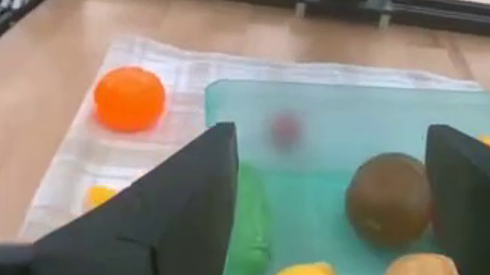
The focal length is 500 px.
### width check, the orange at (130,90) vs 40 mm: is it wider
Yes

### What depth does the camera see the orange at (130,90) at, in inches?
14.2

